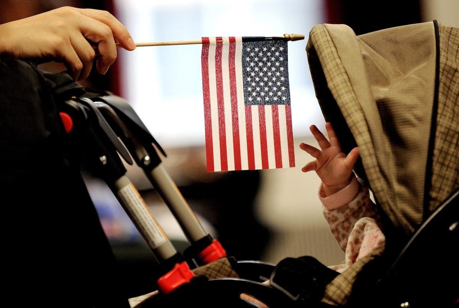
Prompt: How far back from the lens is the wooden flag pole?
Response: 74.4 centimeters

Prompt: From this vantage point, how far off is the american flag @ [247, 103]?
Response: 77.1 centimeters

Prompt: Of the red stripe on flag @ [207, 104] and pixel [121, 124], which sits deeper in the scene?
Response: The red stripe on flag @ [207, 104]

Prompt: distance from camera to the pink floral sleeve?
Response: 75.9 centimeters

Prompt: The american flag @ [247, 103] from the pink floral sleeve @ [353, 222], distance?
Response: 19.0 centimeters

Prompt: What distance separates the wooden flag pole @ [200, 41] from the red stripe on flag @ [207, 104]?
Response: 7.5 centimeters

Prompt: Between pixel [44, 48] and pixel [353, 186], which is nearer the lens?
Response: Pixel [44, 48]

